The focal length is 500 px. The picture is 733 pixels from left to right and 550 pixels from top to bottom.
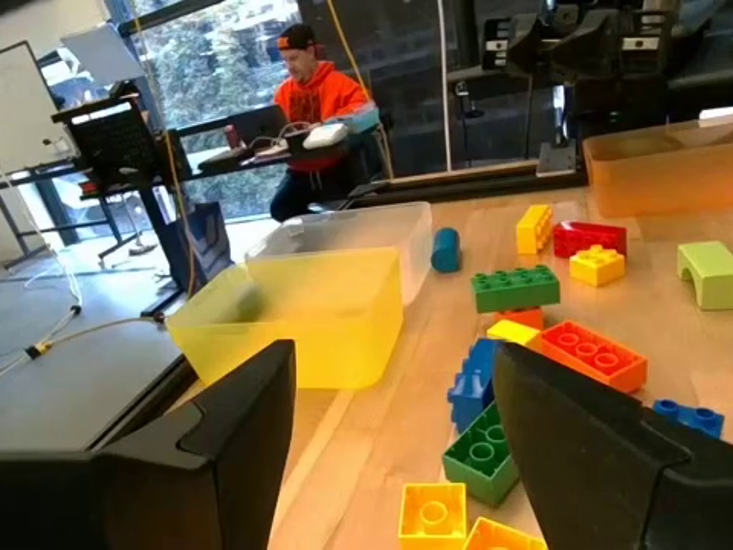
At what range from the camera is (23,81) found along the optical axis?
10.988 ft

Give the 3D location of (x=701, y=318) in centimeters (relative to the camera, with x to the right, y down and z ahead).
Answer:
(24.3, 3.2, 37.0)

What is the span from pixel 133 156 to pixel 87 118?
0.293 metres

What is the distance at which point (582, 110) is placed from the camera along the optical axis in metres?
0.653

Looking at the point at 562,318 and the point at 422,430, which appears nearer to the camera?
the point at 422,430

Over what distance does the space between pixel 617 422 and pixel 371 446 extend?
0.878 ft

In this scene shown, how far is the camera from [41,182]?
405.7 centimetres

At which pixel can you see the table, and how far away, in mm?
(373, 336), 368 mm

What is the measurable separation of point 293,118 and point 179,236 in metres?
1.016

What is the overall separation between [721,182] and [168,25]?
3753 mm

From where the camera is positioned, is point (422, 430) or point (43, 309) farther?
point (43, 309)

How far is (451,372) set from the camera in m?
0.375

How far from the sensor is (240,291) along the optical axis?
1.652ft

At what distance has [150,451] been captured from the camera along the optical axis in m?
0.058

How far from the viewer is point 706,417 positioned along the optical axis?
0.261 m

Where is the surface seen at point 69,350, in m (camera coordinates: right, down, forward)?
(-1.673, 0.425, 2.671)

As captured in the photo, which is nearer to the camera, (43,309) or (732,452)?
(732,452)

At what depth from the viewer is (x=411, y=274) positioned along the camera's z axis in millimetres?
479
